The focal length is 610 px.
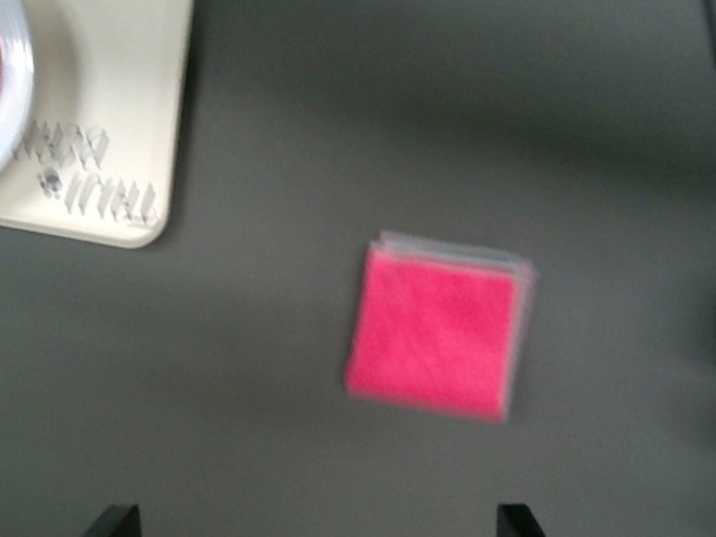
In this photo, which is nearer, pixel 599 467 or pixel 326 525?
pixel 599 467

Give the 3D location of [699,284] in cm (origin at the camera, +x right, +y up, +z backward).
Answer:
(24.7, -1.2, -44.1)

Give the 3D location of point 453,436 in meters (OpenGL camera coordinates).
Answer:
(0.075, -0.133, -0.472)

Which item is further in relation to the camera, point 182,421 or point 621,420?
point 182,421

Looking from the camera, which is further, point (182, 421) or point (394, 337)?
point (182, 421)

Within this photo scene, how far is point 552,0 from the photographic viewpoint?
0.442m

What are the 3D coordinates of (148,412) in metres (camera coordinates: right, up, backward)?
(-0.179, -0.123, -0.504)

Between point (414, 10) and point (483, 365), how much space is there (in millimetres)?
265

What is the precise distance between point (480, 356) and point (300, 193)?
184 mm

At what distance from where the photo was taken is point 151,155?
1.587 feet

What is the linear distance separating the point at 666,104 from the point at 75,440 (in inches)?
21.31

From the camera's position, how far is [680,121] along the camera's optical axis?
0.436 m

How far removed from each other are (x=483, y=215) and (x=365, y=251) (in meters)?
0.092

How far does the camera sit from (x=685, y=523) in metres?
0.453

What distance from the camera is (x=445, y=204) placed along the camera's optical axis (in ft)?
1.510

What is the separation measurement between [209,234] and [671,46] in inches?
14.31

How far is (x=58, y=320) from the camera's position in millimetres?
509

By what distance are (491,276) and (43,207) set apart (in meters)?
0.365

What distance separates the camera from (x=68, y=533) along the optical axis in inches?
20.60

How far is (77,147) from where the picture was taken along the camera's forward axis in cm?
49.3

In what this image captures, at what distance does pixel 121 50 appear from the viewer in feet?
1.601
